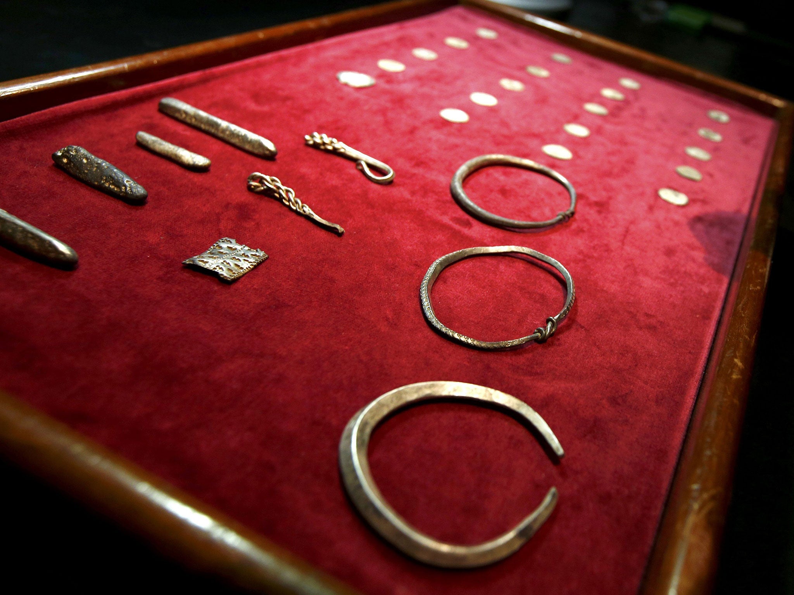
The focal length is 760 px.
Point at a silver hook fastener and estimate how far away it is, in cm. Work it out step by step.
Position in the image: (353, 155)
Opposite edges: (307, 134), (393, 178)
Apparent span = √((393 − 307)² + (178 − 134)²) = 97 px
Physical span ≈ 5.2 cm
Depth = focal length × physical span ÷ apparent span = 760 × 5.2 ÷ 97 = 40.7 cm
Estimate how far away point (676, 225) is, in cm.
42.9
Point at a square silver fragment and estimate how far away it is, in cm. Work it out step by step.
Position in the image: (228, 258)
Opposite edges: (183, 262), (267, 257)
Apparent span = √((267 − 183)² + (262 − 257)²) = 84 px
Physical span ≈ 3.6 cm
Depth = focal length × physical span ÷ apparent span = 760 × 3.6 ÷ 84 = 32.6 cm
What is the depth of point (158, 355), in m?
0.282
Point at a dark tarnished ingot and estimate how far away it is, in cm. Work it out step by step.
Position in the image: (218, 128)
Opposite edges: (159, 102), (275, 153)
Apparent span = √((275 − 159)² + (153 − 102)²) = 127 px
Physical span ≈ 6.7 cm
Depth = focal length × physical span ÷ apparent span = 760 × 6.7 ÷ 127 = 40.1 cm
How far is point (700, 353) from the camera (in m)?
0.343
